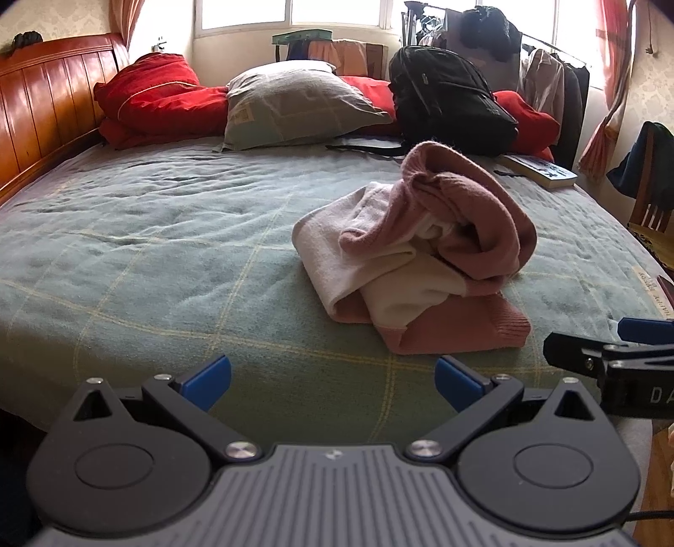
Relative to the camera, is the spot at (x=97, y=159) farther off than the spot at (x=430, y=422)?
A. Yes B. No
A
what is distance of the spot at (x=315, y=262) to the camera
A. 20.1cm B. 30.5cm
B
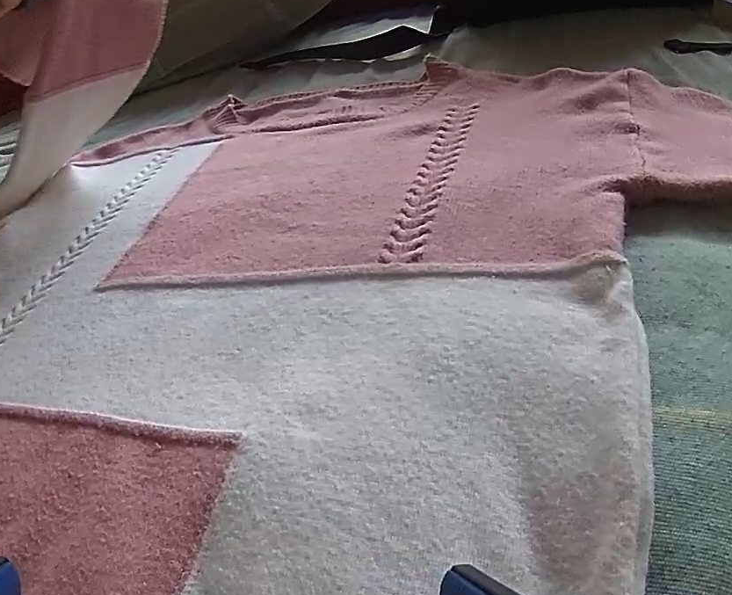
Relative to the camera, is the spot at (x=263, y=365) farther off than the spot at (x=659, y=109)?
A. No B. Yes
A
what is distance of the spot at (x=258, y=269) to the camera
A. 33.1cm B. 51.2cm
A
